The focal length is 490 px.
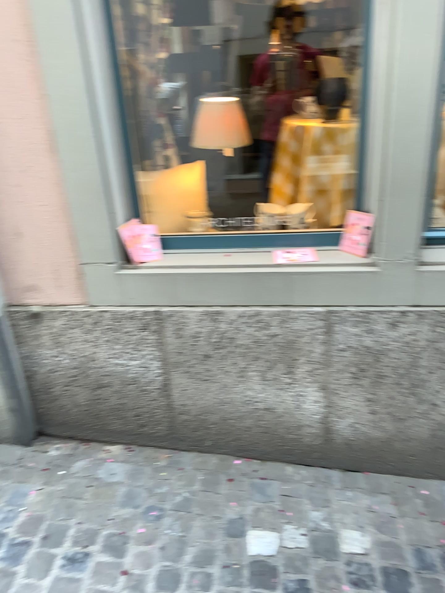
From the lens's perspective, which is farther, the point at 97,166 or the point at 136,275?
the point at 136,275

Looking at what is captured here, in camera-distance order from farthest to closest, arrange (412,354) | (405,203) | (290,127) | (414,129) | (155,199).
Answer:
(290,127) → (155,199) → (412,354) → (405,203) → (414,129)

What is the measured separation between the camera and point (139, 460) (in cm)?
204

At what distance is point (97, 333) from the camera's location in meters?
1.93

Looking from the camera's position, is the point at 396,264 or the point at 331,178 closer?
the point at 396,264

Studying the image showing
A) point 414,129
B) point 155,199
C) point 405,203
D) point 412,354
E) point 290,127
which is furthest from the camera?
point 290,127

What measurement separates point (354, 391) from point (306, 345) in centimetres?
27

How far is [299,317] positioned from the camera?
1.78 m

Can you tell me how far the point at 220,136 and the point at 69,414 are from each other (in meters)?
1.31

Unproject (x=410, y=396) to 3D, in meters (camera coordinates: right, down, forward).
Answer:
(0.71, 0.40, 1.84)

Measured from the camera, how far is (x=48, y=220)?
5.84ft

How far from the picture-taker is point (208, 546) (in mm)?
1685

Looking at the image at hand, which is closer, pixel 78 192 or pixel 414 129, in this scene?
pixel 414 129

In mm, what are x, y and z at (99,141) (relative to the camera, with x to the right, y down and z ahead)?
(-410, -501, 1653)

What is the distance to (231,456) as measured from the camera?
206 cm

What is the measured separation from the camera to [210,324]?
6.06ft

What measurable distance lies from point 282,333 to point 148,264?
56 cm

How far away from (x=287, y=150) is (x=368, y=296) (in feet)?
2.56

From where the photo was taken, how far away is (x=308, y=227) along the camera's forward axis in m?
2.11

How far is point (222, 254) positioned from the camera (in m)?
1.85

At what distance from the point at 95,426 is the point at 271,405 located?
30.3 inches

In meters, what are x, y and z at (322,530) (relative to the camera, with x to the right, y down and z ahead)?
(0.36, 0.86, 1.75)

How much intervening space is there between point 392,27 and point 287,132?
730 mm
